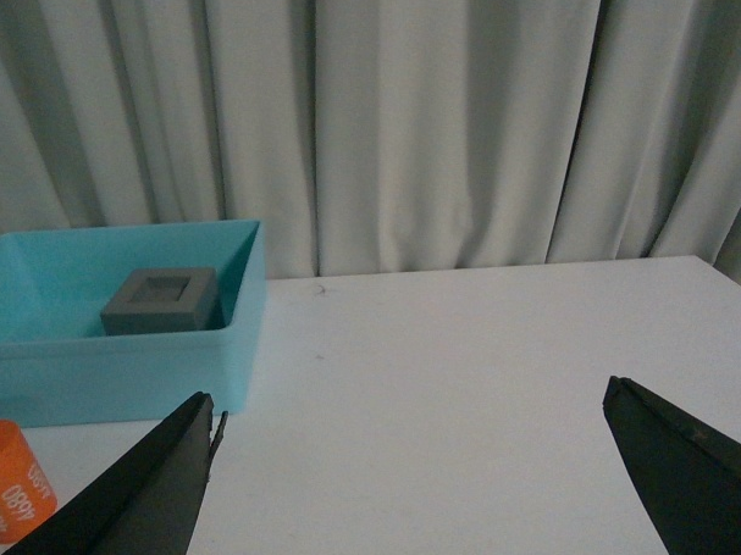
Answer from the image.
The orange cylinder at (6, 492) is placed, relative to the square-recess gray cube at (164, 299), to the left in this shot.
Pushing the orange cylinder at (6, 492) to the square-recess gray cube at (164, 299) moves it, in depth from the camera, farther
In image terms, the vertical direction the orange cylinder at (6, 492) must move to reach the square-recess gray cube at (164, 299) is up.
